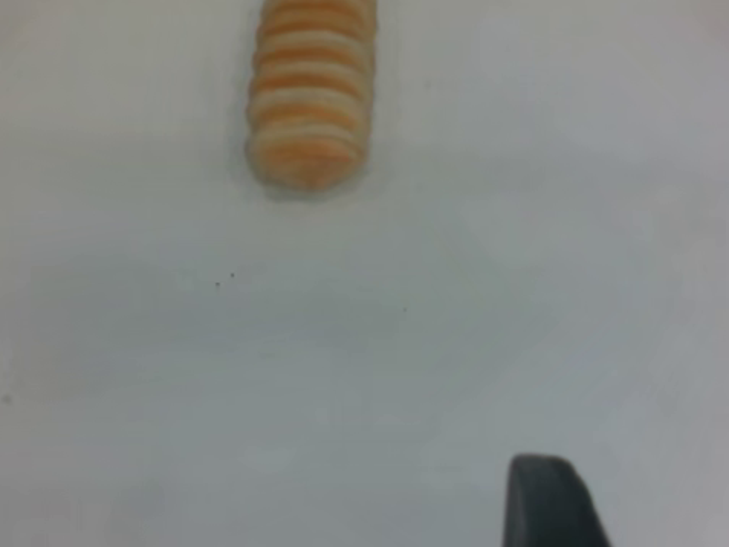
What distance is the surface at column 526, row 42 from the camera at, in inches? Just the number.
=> 21.4
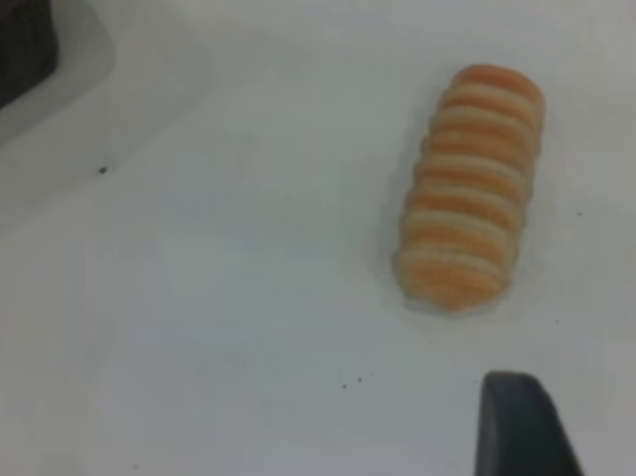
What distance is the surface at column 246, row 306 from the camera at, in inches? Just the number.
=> 18.1
